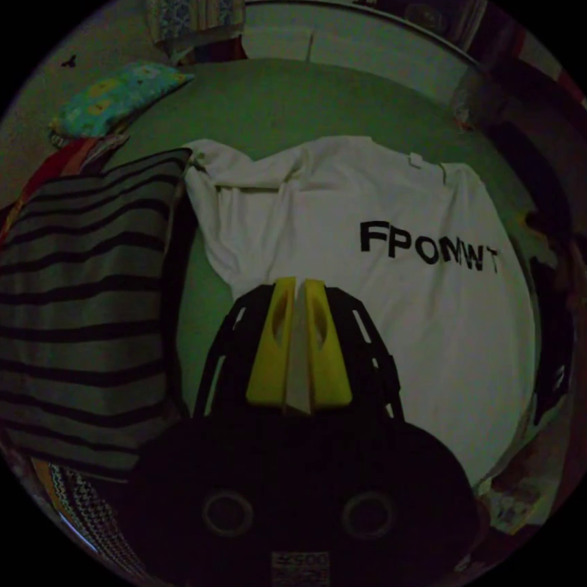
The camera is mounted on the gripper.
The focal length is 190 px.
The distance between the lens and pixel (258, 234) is 33.9 centimeters.
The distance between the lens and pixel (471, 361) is 30.2 centimeters.
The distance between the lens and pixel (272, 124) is 44.4 centimeters.
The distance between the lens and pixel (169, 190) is 25.9 centimeters.
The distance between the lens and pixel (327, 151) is 36.5 centimeters.
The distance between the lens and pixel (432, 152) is 48.6 centimeters.
